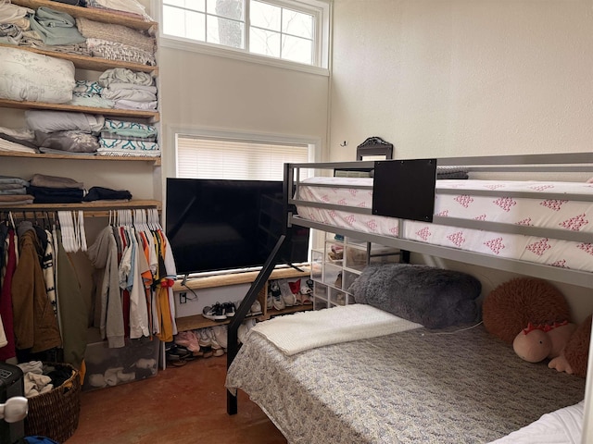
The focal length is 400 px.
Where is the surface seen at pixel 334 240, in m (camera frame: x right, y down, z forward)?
(0.31, 0.16, 3.34)

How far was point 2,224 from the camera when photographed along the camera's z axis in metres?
2.37

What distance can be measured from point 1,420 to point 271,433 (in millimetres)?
1631

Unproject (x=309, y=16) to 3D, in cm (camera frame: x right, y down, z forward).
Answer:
(13, -205, 396)

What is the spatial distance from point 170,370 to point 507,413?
2400 mm

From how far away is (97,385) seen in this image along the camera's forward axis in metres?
2.83

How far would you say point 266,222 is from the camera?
3562mm

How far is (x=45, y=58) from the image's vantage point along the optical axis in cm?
251

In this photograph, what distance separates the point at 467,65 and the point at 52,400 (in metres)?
3.26

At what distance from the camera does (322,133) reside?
4027mm

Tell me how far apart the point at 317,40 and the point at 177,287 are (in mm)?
2748

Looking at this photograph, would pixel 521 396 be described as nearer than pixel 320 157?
Yes

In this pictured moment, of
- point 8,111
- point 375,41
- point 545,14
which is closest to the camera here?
point 545,14

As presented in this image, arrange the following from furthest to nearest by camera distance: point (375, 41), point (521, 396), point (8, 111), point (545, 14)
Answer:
point (375, 41) > point (8, 111) > point (545, 14) > point (521, 396)

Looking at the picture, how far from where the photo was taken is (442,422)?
59.2 inches

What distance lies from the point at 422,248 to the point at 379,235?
0.88ft

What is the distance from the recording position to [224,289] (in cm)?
350

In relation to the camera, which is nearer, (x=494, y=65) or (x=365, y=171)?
(x=494, y=65)

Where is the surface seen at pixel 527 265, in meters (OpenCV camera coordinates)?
(0.76, 0.14, 1.31)

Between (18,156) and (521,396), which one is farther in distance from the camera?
(18,156)

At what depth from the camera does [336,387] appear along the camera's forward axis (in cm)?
176

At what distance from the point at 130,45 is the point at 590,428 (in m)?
3.14

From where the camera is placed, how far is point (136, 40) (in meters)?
2.83
